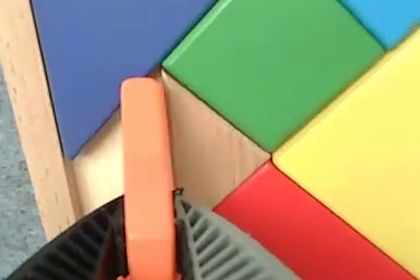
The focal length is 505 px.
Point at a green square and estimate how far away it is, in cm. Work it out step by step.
Pixel: (272, 46)
Edge pixels: (218, 1), (323, 105)
Size in pixels = sqrt((323 - 218)**2 + (105 - 1)**2) = 148 px
Actual size ~ 3.4 cm
Depth = focal length * actual size / size in pixels = 505 * 3.4 / 148 = 11.6 cm
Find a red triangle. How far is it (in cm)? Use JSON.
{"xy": [317, 238], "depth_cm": 13.6}
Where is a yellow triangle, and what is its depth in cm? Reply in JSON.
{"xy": [402, 136], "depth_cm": 12.0}
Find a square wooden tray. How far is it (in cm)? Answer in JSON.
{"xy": [5, 60], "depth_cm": 11.4}
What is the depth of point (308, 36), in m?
0.109
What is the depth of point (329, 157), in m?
0.123
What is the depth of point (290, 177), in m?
0.126
